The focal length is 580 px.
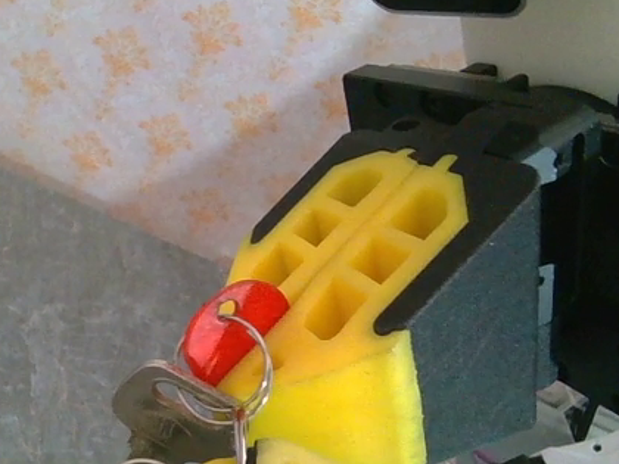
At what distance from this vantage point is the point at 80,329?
1.591ft

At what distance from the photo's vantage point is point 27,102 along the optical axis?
0.59m

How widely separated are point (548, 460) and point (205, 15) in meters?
0.47

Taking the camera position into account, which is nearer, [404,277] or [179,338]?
[404,277]

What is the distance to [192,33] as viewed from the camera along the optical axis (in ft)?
1.82

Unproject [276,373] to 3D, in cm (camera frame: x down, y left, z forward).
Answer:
(2.5, 0.6, 10.3)

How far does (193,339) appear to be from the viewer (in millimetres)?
102

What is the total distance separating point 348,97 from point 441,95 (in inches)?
1.37

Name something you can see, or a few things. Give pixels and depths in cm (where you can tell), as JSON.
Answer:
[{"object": "keyring", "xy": [246, 373]}, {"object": "red key", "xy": [215, 335], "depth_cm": 10.3}]

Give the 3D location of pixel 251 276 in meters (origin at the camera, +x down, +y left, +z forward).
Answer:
(0.009, 0.013, 0.123)

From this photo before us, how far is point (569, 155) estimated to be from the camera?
4.53 inches

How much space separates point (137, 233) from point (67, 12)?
9.11 inches

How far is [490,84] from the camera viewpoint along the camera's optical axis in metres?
0.14

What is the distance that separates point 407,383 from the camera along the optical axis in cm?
10.0

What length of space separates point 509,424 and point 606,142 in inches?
2.38

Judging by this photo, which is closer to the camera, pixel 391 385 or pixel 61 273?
pixel 391 385

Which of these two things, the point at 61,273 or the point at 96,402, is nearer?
the point at 96,402

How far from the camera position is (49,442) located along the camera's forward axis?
1.297 feet
